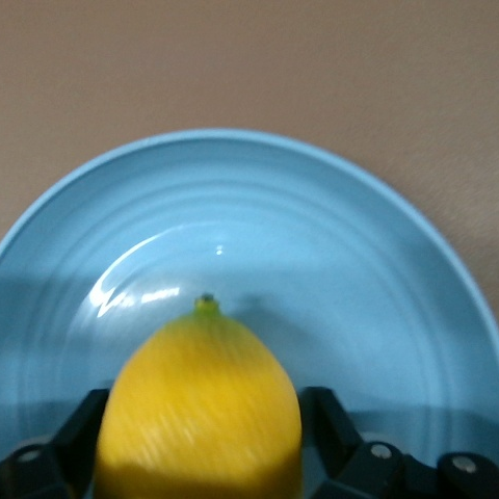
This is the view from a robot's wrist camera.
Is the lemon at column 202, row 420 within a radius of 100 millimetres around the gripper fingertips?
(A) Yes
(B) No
(A) Yes
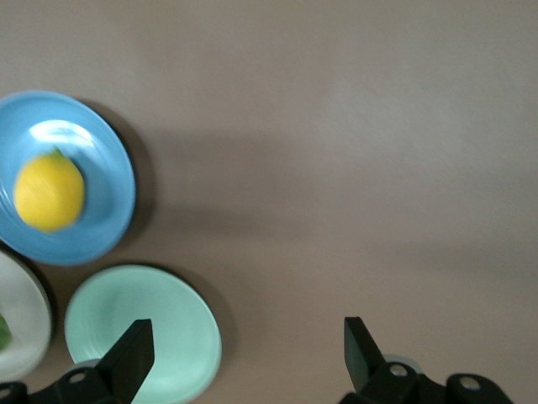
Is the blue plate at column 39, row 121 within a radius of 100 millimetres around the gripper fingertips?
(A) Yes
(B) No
(B) No
